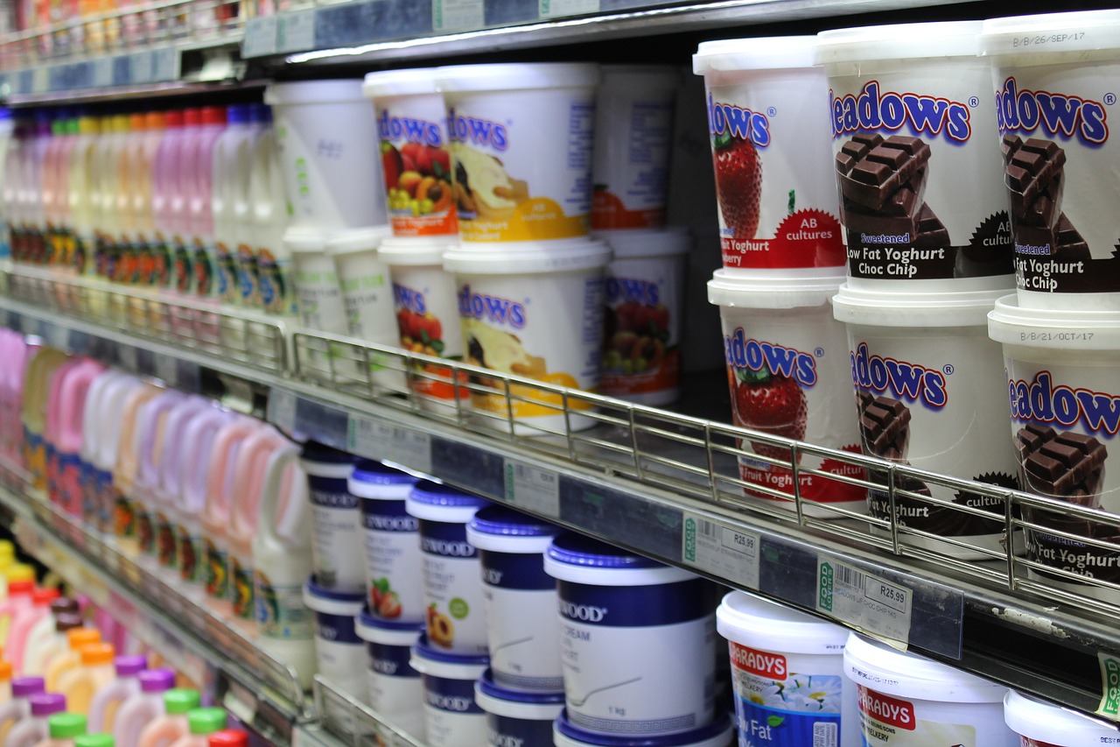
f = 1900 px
Could you tell me the width of the dairy product container near (x=917, y=156) in meters? Number only. 0.10
Would you mind estimating how wide the yoghurt tub near (x=931, y=408) is in meters? Number only. 0.10
How much distance separates the camera from the dairy product container near (x=917, y=156) in meters? Number only. 1.20
What's farther from the viewpoint: the blue lid near (x=640, y=738) or the white lid near (x=913, y=307)? blue lid
